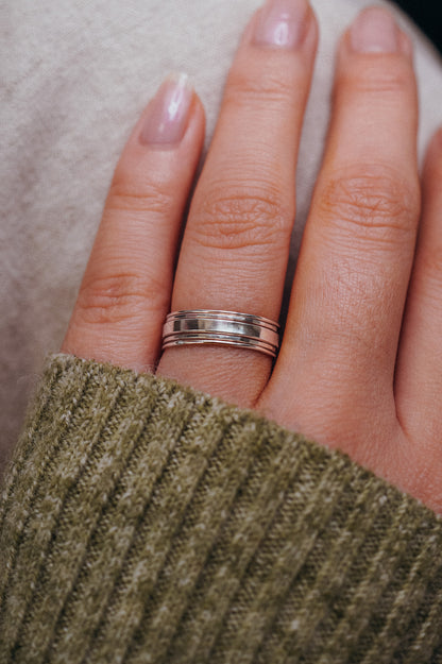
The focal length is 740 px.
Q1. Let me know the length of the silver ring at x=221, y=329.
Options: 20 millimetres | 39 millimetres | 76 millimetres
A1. 20 millimetres

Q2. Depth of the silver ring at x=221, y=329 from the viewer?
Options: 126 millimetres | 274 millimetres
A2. 126 millimetres

